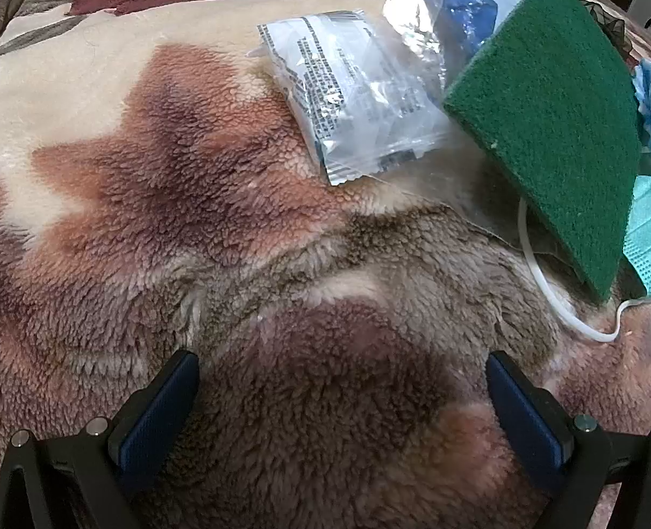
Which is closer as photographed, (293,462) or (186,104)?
(293,462)

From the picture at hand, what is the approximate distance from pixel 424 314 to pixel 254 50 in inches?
5.92

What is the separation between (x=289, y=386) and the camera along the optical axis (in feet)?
0.332

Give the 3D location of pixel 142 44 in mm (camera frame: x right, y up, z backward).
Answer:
(-116, 135, -149)

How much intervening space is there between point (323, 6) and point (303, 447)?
0.224 m

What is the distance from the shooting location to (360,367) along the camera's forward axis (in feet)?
0.348

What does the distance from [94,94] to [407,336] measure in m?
0.195

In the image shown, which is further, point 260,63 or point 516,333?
point 260,63

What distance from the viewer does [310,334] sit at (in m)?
0.109

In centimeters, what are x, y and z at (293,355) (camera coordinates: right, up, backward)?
(-1.1, -3.0, -10.6)

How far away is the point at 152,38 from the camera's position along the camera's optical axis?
0.152 meters

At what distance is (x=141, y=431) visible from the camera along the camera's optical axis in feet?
0.223

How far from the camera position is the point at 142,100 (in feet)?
0.420

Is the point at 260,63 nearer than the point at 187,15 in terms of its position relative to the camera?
Yes

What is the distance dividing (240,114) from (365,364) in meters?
0.114

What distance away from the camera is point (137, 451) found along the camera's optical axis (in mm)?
64

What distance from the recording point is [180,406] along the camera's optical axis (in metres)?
0.090
